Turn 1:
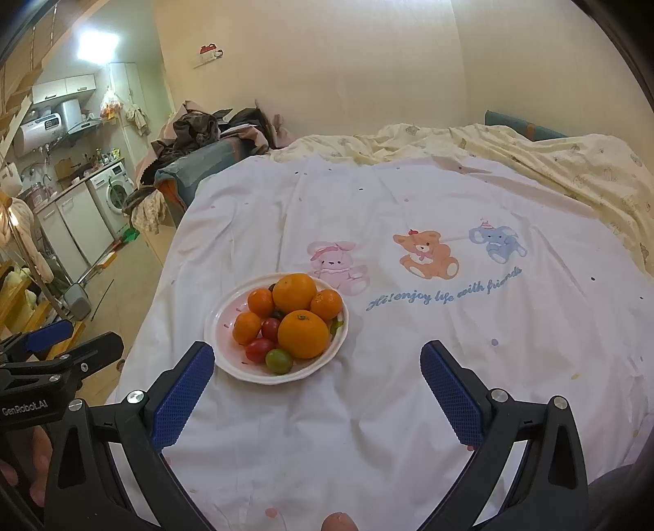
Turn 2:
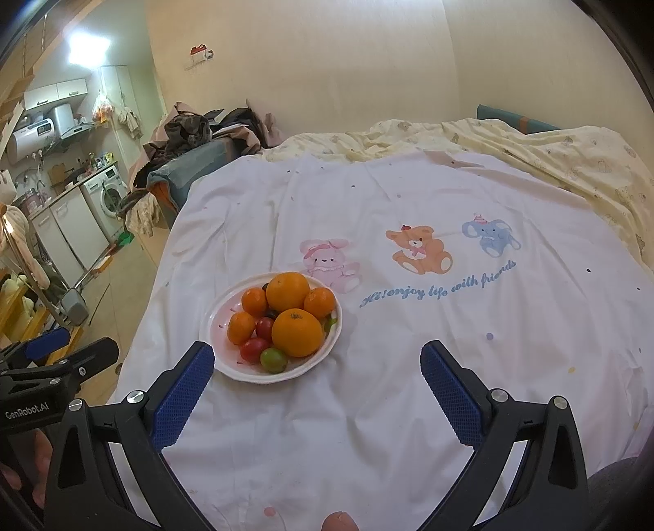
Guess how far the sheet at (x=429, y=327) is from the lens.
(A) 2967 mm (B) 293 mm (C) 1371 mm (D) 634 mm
(B)
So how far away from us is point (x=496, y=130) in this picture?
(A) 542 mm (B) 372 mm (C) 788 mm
(C)
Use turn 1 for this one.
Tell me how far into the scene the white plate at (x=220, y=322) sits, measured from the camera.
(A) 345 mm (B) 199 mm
(A)
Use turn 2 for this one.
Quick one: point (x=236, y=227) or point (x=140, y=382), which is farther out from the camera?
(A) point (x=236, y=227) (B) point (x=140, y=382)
(A)
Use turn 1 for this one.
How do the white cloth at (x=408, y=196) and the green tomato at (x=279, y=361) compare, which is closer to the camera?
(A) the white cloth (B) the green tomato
(B)
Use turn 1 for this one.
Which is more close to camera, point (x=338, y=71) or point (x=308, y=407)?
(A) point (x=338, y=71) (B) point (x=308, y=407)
(B)
